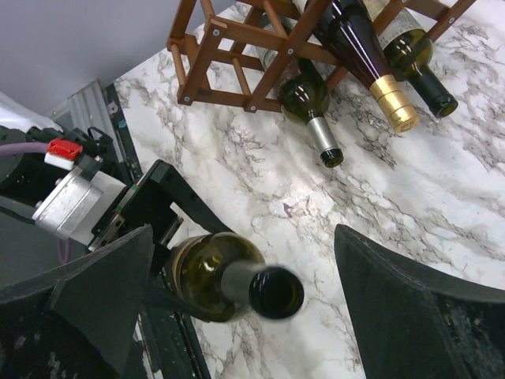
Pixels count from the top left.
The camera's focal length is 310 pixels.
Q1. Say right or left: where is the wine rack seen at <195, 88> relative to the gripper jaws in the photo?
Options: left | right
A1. left

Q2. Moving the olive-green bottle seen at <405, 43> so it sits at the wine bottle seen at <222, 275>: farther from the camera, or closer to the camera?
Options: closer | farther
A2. closer

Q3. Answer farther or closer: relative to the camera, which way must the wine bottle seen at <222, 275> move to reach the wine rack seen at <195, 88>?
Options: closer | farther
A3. farther

